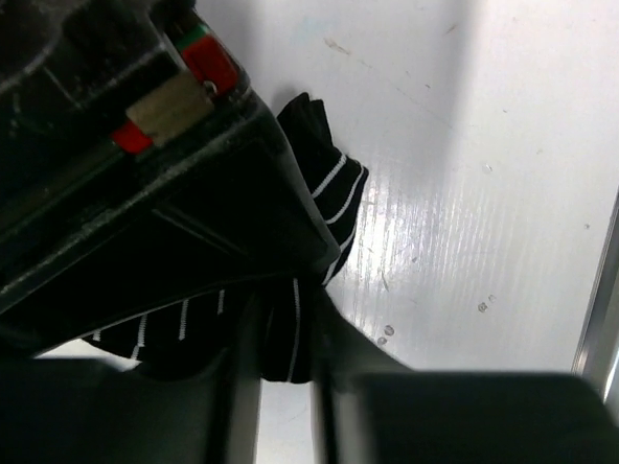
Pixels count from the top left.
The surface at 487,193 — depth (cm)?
15.5 centimeters

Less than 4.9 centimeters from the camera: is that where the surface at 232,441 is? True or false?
False

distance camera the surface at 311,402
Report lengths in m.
0.167 meters

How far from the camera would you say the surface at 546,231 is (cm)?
16.0 centimeters

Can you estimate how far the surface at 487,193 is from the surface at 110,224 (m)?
0.135 meters

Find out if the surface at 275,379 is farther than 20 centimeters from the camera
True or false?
False

